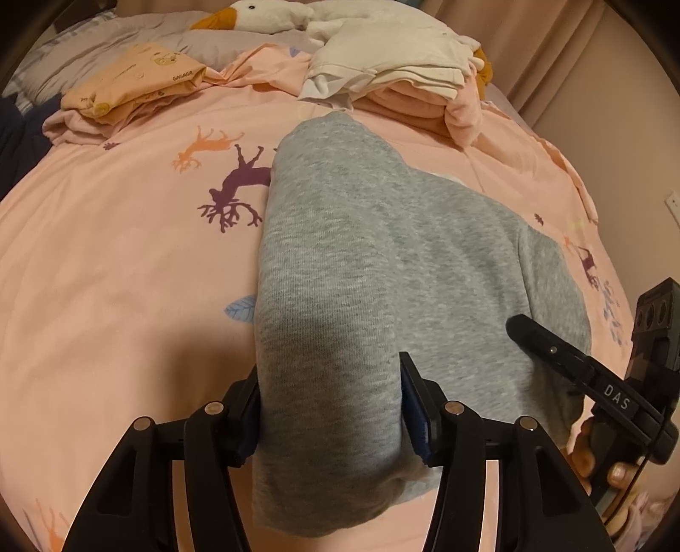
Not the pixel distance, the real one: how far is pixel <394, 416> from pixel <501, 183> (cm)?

About 43.0 centimetres apart.

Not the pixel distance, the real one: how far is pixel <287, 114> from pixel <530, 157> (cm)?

About 52.7 centimetres apart.

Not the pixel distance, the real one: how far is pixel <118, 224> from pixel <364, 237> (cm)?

About 18.5 centimetres apart.

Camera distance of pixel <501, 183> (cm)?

35.0 centimetres or so.

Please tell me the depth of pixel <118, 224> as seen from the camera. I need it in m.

0.144 metres.

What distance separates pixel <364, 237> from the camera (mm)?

Pixel <364, 237> sits about 117 millimetres away.

